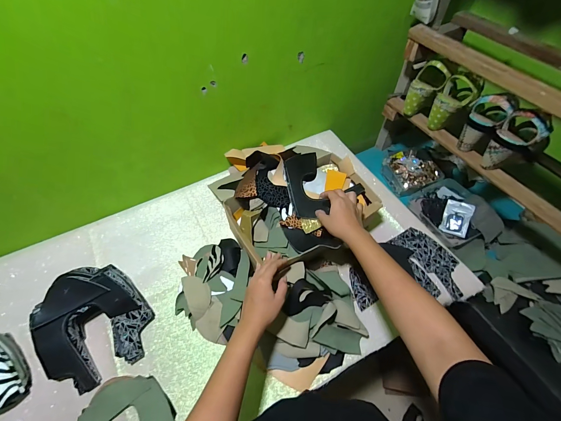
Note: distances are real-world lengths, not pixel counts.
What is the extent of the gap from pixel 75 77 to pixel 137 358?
1.805 ft

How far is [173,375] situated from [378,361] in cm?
95.0

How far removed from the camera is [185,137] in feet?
2.240

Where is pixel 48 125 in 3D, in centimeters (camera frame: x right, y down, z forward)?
(-45.6, -16.7, 52.6)

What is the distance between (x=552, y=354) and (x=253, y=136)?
3.039ft

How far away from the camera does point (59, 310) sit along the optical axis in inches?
20.29

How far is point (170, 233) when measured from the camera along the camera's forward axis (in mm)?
704

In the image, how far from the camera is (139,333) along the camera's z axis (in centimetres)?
55.7

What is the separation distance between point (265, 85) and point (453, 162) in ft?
2.511

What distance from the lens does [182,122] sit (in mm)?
649

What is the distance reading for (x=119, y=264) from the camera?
66.0 centimetres

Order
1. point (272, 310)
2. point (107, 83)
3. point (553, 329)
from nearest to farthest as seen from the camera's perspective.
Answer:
1. point (272, 310)
2. point (107, 83)
3. point (553, 329)

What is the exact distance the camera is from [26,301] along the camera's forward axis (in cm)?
60.1

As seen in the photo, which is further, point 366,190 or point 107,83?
point 366,190

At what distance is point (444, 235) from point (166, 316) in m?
0.758

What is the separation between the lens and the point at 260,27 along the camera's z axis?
0.557 meters

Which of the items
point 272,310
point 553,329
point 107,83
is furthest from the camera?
point 553,329

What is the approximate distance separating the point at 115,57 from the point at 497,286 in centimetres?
102.3

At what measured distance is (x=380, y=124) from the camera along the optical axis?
98.0cm

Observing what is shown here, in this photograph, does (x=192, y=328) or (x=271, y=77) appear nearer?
(x=192, y=328)

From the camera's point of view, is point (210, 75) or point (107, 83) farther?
point (210, 75)

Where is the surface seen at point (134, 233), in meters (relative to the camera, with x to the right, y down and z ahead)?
(-0.384, 0.060, 0.704)

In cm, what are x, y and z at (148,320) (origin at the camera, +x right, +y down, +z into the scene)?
(-28.1, 23.4, 57.2)
